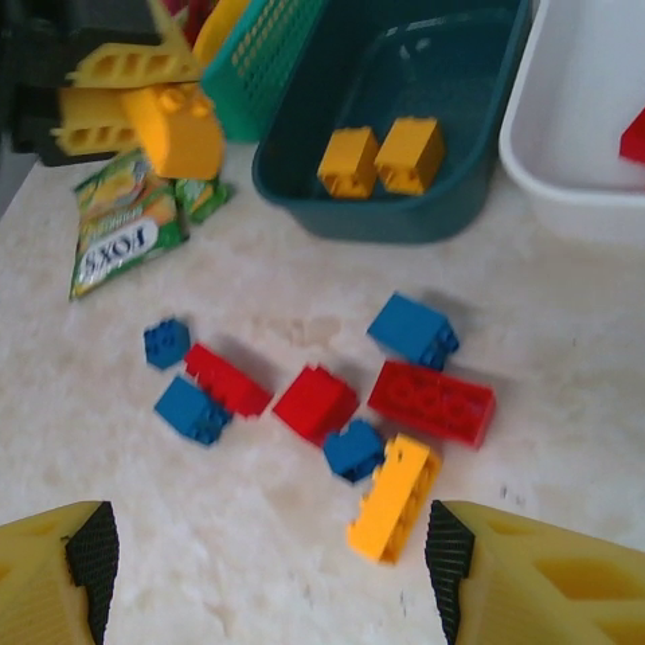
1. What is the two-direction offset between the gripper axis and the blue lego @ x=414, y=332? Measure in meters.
right: 0.084 m, down: 0.063 m
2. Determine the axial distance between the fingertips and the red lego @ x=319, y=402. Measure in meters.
0.196 m
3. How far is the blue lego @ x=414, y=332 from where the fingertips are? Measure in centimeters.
23.1 cm
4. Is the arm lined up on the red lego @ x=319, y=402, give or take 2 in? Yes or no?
no
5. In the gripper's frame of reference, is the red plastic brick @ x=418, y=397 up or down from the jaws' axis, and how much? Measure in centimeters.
down: 9.3 cm
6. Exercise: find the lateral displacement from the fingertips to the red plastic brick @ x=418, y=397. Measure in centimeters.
right: 8.4 cm
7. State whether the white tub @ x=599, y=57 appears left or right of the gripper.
right
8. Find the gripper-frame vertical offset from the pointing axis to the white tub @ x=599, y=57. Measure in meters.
up: 0.084 m
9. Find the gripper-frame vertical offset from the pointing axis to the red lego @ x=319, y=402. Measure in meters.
down: 0.105 m
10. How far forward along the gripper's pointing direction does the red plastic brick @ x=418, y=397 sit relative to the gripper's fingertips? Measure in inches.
7.2 in
